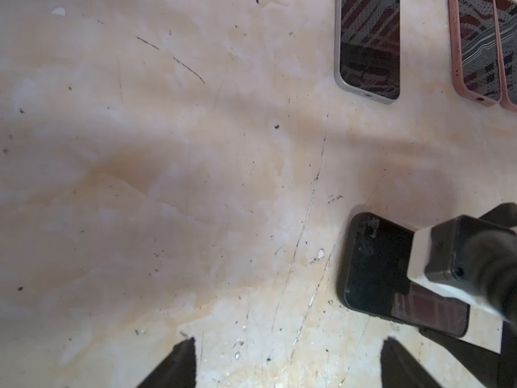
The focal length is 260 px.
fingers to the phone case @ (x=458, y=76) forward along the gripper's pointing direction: 26.4 centimetres.
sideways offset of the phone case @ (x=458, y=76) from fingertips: Right: 19.6 centimetres.
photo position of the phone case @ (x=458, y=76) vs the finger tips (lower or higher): Higher.
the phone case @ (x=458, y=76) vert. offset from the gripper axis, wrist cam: Up: 7.8 centimetres.
